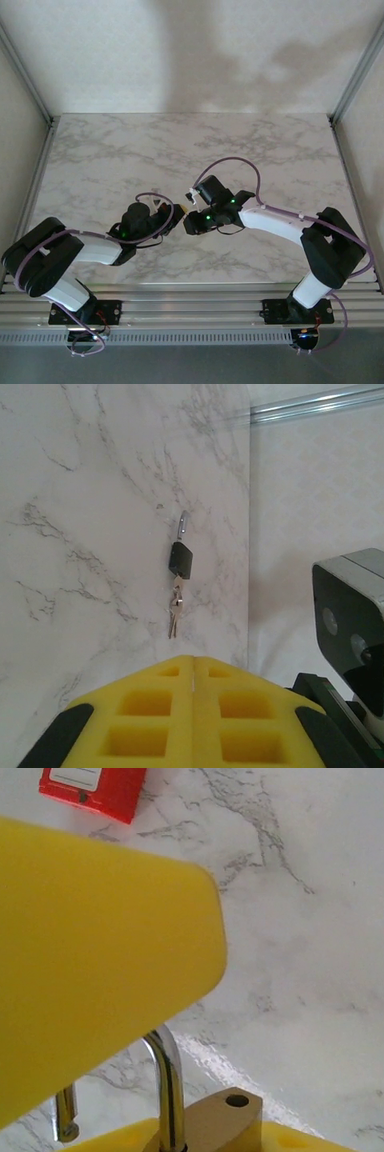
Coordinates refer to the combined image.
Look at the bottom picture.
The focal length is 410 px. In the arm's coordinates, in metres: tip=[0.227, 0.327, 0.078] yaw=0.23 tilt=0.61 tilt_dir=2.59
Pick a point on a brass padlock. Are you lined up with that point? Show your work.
Brass padlock: pixel (203, 1151)
Where the gripper would land if it went straight down: (290, 1076)
Error right in the picture ≈ 0.009 m (measured in the arm's xy plane; from this camera angle, the point appears left of the landing spot)
Error up in the picture ≈ 0.007 m (measured in the arm's xy plane; from this camera angle, the point appears below the landing spot)
Picture right, in the arm's axes = (cos(yaw), sin(yaw)) = (cos(0.23), sin(0.23)) = (0.974, 0.228)
Picture up, in the arm's axes = (-sin(yaw), cos(yaw)) = (-0.228, 0.974)
Move = error right · picture right + error up · picture up = 0.009 · (0.974, 0.228) + 0.007 · (-0.228, 0.974) = (0.007, 0.009) m
Target = tip + move = (0.227, 0.327) + (0.007, 0.009) = (0.234, 0.336) m
Distance to move = √(0.007² + 0.009²) = 0.011 m
Lined up (within 0.02 m)? 0.011 < 0.02, so yes
